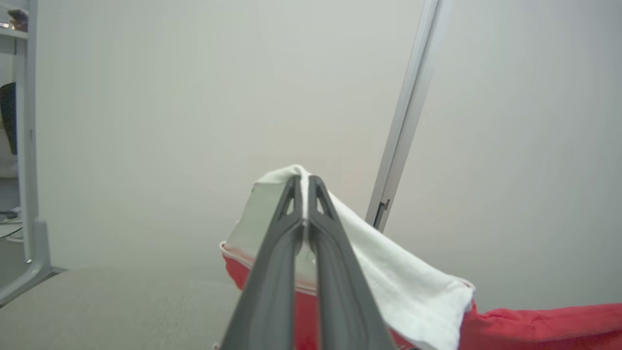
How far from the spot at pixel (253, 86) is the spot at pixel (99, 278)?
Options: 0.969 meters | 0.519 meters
0.519 meters
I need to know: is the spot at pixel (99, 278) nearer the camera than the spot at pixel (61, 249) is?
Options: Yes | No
Yes
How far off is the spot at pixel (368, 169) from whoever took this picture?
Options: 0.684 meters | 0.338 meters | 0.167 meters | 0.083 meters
0.684 meters
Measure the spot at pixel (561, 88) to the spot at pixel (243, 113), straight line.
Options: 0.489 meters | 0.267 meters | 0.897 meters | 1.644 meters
0.897 meters
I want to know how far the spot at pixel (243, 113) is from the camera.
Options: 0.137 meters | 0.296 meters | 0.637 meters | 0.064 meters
0.637 meters
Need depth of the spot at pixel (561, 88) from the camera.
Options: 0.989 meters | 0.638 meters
0.638 meters
